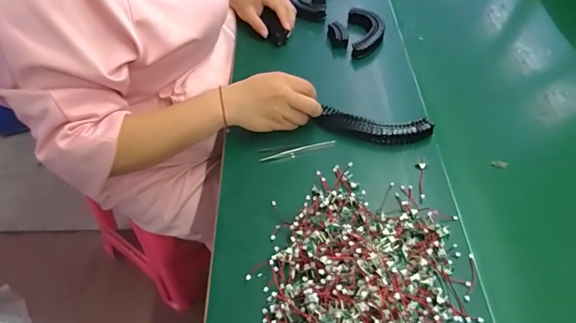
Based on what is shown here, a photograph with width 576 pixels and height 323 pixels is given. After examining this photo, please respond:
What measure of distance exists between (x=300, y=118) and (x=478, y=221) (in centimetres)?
93.9

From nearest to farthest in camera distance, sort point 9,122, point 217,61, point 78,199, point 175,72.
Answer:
1. point 175,72
2. point 217,61
3. point 78,199
4. point 9,122

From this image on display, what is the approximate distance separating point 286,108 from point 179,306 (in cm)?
82.7

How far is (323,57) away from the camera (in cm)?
73.3

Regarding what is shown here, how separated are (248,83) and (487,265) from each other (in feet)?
2.958

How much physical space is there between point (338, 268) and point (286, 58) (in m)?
0.435

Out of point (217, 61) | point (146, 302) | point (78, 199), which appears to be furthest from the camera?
point (78, 199)

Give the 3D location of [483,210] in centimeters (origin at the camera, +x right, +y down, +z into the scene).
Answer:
(62.2, 15.7, 130.6)

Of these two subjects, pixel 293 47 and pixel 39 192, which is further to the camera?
pixel 39 192

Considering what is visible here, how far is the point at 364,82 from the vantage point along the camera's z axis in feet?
2.321

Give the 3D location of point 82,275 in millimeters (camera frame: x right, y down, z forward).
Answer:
(-655, 364, 1226)

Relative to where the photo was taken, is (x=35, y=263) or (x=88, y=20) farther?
(x=35, y=263)

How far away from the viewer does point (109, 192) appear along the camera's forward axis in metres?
0.723

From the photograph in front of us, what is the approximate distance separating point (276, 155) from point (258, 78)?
0.355 feet

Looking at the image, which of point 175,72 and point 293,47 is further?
point 293,47

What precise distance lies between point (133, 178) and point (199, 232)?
0.512 ft

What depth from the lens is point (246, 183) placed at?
53.2 cm

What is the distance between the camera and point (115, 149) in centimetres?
52.8

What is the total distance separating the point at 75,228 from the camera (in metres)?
1.389

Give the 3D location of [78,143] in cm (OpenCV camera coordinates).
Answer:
(-27.3, -2.3, 51.2)

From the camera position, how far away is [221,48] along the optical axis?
710 mm

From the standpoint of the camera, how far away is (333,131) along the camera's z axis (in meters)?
0.578

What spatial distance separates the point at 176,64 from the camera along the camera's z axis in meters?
0.618
